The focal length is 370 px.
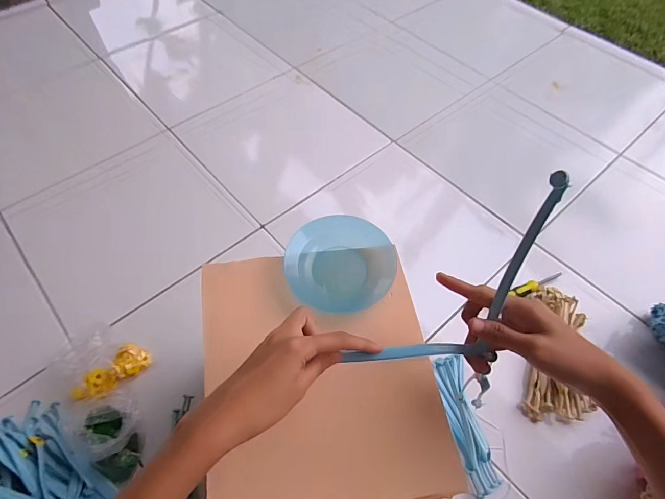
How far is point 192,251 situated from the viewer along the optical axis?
2.659 ft

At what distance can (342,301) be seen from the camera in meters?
0.438

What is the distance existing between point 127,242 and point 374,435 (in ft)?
2.003

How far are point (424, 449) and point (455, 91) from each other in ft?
3.358

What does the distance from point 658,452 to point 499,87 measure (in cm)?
102.1

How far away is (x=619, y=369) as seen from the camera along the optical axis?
272 millimetres

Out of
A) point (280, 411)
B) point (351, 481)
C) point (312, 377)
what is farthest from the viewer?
point (351, 481)

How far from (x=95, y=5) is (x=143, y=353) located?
4.294 ft

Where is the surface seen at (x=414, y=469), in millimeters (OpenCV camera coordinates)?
(82, 220, 364)

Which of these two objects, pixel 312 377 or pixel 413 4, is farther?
pixel 413 4

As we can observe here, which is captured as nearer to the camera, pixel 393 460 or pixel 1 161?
pixel 393 460

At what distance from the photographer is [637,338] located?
66.4 centimetres

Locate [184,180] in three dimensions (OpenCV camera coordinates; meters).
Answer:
(-0.326, -0.150, 0.843)

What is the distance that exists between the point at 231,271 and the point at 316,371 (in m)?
0.196

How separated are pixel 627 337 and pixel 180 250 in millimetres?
911

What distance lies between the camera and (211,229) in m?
0.832

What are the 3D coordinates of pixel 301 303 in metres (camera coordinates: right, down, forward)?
(-0.036, 0.064, 0.433)

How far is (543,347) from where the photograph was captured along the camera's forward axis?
0.283 meters

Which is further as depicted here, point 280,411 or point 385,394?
point 385,394

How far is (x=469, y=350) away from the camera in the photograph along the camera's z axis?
339 millimetres

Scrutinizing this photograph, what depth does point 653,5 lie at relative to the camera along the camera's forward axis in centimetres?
167.5

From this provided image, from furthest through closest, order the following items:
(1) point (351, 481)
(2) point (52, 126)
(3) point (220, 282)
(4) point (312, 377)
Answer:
(2) point (52, 126) > (3) point (220, 282) > (1) point (351, 481) > (4) point (312, 377)

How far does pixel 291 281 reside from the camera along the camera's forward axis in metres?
0.440
